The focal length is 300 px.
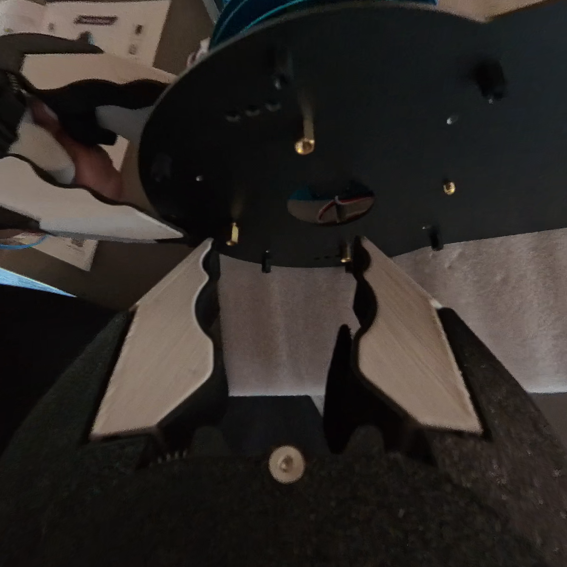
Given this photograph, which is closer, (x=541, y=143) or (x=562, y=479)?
(x=562, y=479)

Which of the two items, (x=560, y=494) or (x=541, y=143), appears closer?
(x=560, y=494)

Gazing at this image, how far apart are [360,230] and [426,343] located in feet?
0.31

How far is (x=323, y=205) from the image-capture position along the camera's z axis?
0.485 feet

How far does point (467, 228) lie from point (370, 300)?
10.4 cm

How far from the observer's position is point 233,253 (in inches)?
7.41

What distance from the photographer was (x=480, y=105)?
0.09 m

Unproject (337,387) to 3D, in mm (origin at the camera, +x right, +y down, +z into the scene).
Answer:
(37, 70, 208)

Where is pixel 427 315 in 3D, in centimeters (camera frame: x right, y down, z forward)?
(4.2, 0.9, 8.7)

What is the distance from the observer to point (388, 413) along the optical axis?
66mm

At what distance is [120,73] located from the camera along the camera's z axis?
15.5cm

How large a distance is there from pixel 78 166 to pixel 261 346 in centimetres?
17.1

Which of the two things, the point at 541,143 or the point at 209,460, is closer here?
the point at 209,460

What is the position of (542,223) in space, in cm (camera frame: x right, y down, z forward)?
(13.9, -3.2, 15.8)

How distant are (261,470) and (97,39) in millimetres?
460

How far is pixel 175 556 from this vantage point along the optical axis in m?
0.04

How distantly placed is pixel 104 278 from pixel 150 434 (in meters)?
0.29

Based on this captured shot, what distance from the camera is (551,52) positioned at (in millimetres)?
71

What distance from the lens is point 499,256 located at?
17.5 centimetres

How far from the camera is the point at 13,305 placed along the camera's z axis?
8.88 inches

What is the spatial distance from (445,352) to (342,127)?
7.2 cm
